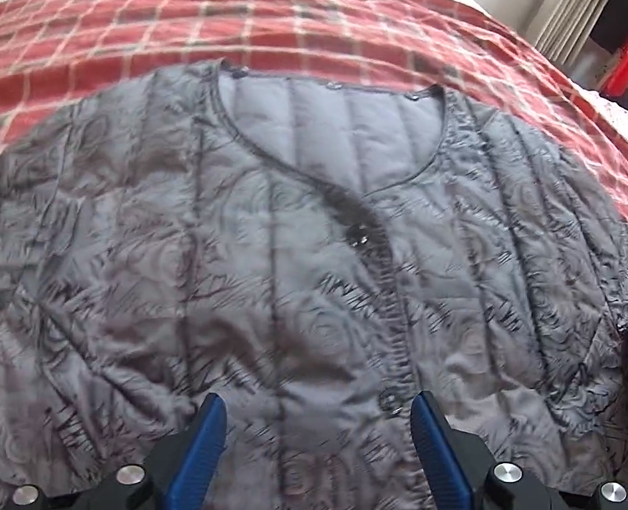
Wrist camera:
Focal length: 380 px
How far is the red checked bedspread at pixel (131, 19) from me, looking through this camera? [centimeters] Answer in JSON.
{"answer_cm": 30.8}
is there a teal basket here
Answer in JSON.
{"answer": false}
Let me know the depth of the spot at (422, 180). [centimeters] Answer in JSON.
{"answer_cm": 22.1}
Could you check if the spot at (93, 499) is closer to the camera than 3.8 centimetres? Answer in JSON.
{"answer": false}
